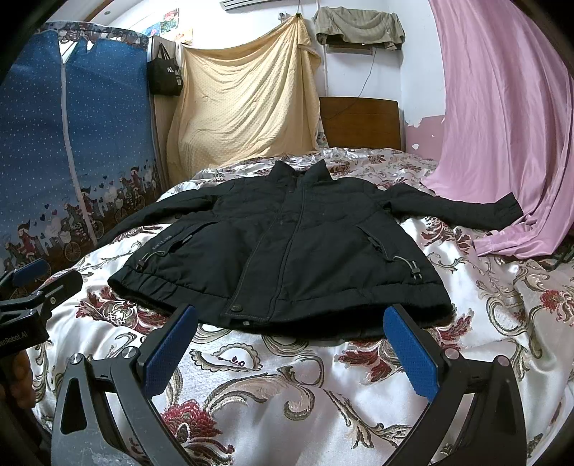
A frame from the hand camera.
Let me check the distance from pixel x=453, y=338 to pixel x=395, y=241. Report lengths in inches. It comes to 7.5 in.
So which is further, pixel x=148, y=203 or pixel x=159, y=204? The farther one is pixel x=148, y=203.
Given pixel x=133, y=304 and pixel x=395, y=241, return the one farther from the camera. Pixel x=395, y=241 sits farther back.
Which lies at the greater depth: pixel x=237, y=80 or pixel x=453, y=338? That's pixel x=237, y=80.
So how far away from us is pixel x=267, y=108 in this picture (inches)? Maybe 54.9 in.
Taking depth into account, what's the distance between pixel x=148, y=203 and pixel x=159, y=204 (inches)? About 31.9 in.
